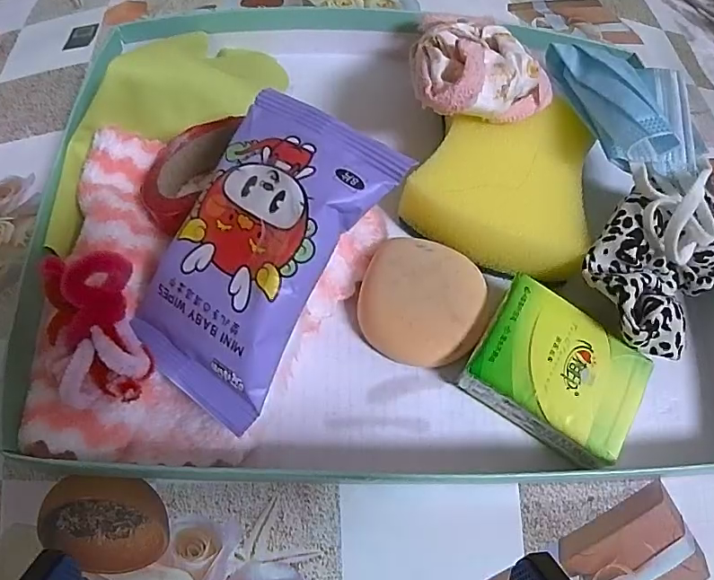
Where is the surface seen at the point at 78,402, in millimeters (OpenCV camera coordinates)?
(-89, 34, 159)

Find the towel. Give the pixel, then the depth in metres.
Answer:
[110,412], 0.167 metres

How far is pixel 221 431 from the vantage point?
180 millimetres

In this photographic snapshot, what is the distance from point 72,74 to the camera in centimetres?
28.6

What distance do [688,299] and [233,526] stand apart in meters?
0.23

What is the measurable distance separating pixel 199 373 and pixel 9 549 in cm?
10.6

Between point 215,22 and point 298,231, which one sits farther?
point 215,22

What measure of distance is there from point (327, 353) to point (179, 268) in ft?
0.21

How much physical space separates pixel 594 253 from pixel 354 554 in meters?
0.14

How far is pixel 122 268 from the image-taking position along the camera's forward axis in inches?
6.70

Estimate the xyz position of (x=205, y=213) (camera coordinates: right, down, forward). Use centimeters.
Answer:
(-4.8, -2.6, 17.3)

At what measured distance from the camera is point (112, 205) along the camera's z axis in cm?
20.0

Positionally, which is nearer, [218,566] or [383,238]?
[218,566]

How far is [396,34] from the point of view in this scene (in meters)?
0.28

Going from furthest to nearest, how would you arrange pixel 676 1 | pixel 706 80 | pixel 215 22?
pixel 676 1
pixel 706 80
pixel 215 22

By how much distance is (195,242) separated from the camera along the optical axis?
172mm

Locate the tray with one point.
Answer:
(371, 470)

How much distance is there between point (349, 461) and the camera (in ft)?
0.61

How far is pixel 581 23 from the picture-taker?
1.103 ft
